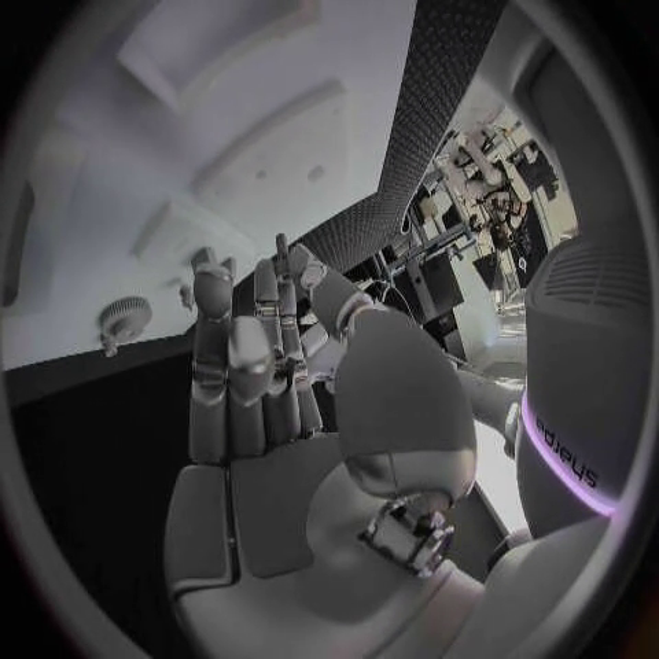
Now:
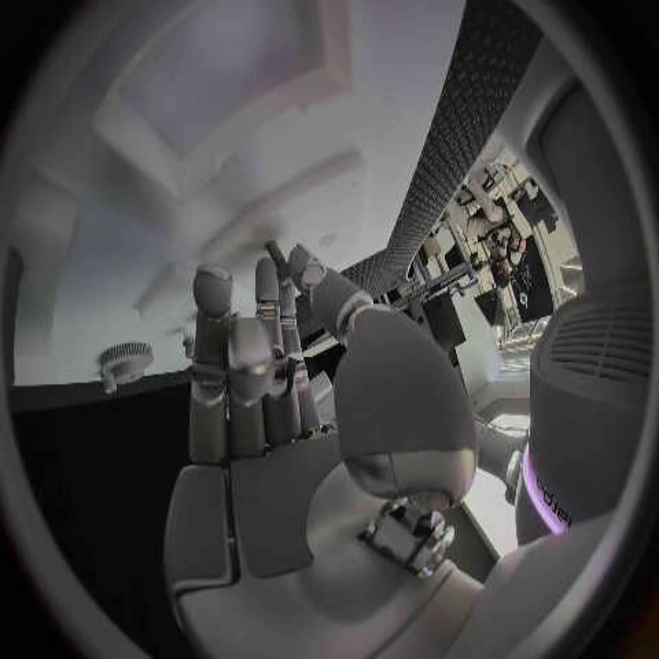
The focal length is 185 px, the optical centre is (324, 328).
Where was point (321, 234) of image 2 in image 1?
[310, 166]
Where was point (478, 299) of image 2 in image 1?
[476, 263]
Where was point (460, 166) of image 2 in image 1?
[445, 105]
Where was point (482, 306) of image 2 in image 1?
[481, 271]
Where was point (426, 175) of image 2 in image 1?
[410, 111]
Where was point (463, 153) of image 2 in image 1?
[446, 91]
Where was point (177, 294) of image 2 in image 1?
[173, 234]
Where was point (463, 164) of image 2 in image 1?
[448, 103]
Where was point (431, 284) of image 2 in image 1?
[428, 245]
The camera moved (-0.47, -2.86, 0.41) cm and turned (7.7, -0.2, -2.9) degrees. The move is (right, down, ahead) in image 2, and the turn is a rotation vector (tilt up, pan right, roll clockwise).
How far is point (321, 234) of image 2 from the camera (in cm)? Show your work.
Same point in image 1: (310, 166)
Lens distortion: too large to triangulate
Estimated depth ≈ 14.2 cm
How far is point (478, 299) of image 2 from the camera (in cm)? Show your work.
Same point in image 1: (476, 263)
Lens distortion: too large to triangulate
Estimated depth ≈ 259.0 cm
